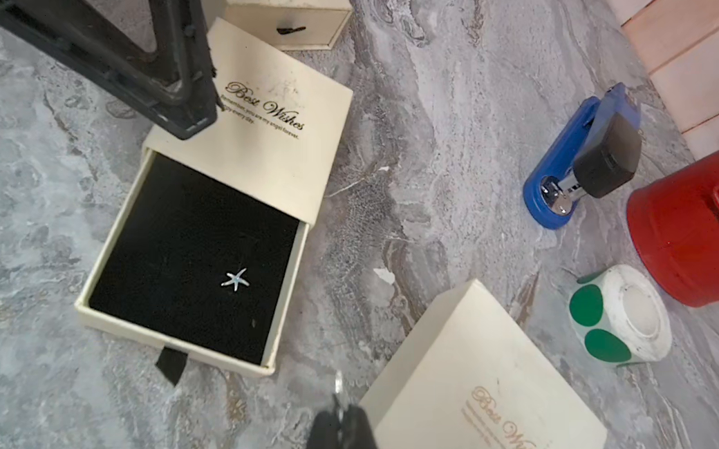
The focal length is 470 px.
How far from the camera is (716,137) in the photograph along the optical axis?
0.472 meters

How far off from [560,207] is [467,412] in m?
0.173

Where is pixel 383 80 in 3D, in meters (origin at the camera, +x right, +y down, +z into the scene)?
(0.015, -0.092, 0.308)

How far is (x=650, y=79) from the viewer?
513mm

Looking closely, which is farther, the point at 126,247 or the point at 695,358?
the point at 695,358

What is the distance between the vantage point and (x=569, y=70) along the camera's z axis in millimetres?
419

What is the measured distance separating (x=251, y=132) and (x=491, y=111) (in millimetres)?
207

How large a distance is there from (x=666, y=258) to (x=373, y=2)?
0.901 feet

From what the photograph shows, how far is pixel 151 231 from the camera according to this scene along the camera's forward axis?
0.607 feet

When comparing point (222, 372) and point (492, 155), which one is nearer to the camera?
point (222, 372)

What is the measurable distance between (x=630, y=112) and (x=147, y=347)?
0.350m

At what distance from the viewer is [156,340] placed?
178mm

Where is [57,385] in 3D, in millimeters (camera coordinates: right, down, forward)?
(-113, 55, 175)

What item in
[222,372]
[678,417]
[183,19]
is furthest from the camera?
[678,417]

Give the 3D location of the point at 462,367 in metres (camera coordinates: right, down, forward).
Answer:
(0.045, 0.058, 0.214)

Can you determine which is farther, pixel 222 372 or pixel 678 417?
pixel 678 417

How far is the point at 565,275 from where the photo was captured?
1.039ft

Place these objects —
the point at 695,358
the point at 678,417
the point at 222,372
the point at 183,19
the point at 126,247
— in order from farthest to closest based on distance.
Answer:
the point at 695,358 → the point at 678,417 → the point at 222,372 → the point at 126,247 → the point at 183,19

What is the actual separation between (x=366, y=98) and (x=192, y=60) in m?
0.161

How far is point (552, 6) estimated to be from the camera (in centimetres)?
45.4

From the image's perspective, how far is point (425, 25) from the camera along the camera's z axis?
13.83 inches

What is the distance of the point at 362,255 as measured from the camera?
9.96 inches

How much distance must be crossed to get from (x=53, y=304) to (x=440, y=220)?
0.659 feet
